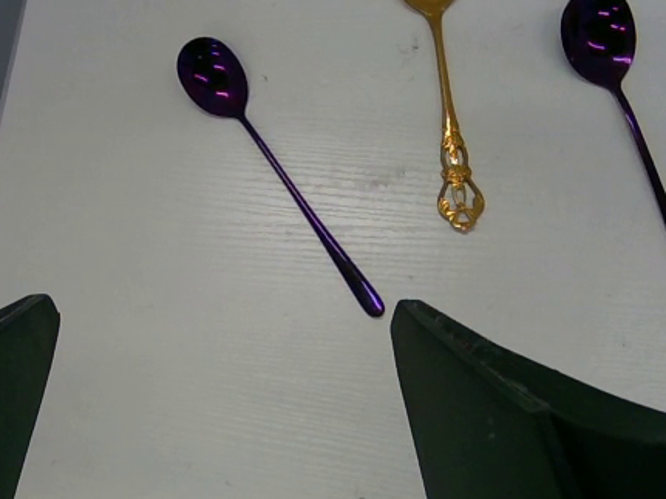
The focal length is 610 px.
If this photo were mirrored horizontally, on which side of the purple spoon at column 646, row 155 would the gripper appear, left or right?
right

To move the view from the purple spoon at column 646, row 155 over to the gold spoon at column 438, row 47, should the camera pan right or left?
left

